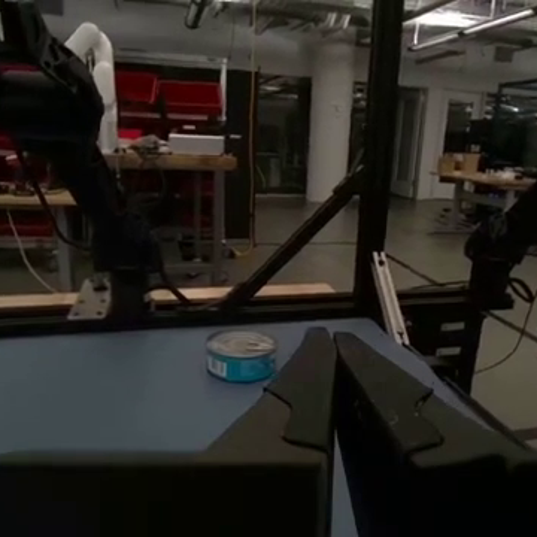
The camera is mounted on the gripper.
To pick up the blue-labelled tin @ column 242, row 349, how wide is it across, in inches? ~3.0 in
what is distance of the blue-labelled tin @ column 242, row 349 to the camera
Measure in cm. ~56.7 cm
